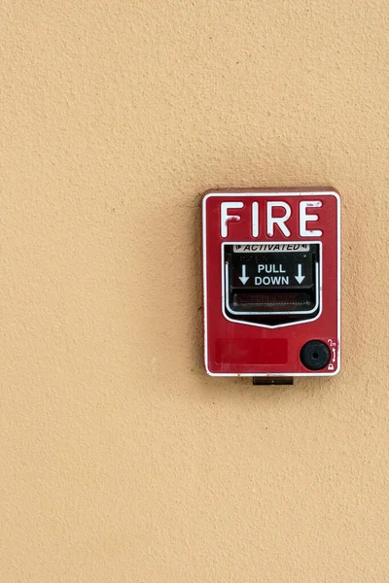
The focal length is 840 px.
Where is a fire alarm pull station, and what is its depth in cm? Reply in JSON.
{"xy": [272, 284], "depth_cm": 62.3}
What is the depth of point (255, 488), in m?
0.672
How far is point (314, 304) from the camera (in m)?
0.626
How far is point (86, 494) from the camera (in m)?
0.684
